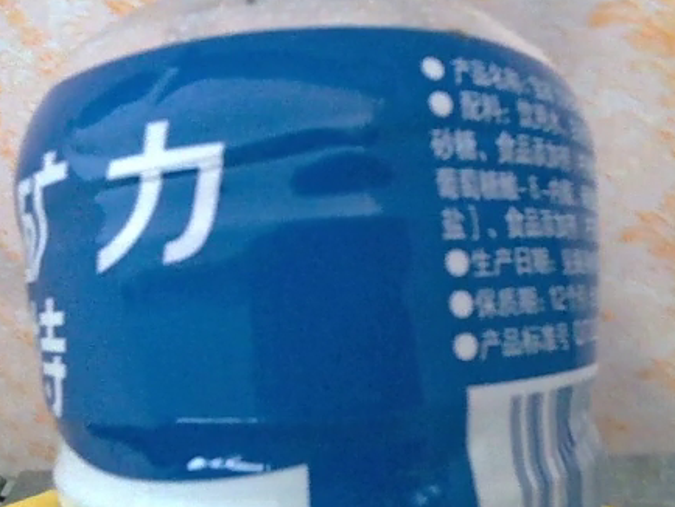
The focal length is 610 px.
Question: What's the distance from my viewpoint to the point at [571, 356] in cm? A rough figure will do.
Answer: 6

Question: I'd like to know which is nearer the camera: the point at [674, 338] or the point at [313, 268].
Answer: point at [313, 268]

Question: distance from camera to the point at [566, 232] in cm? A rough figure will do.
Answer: 7

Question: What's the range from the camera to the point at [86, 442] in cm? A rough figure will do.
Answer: 6

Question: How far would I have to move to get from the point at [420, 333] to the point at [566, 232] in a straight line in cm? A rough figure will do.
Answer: 2

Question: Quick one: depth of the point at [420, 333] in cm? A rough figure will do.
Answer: 5

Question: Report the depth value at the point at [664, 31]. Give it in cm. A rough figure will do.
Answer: 25

